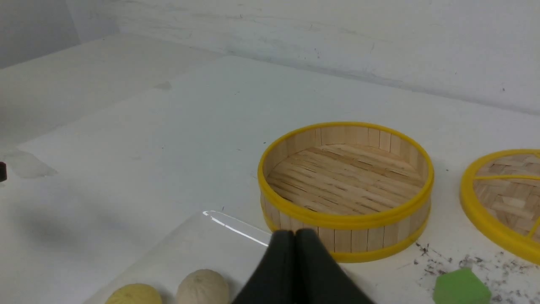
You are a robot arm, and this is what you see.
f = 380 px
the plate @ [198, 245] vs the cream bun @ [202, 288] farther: The plate
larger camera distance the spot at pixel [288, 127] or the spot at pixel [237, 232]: The spot at pixel [288, 127]
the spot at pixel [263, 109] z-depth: 31 inches
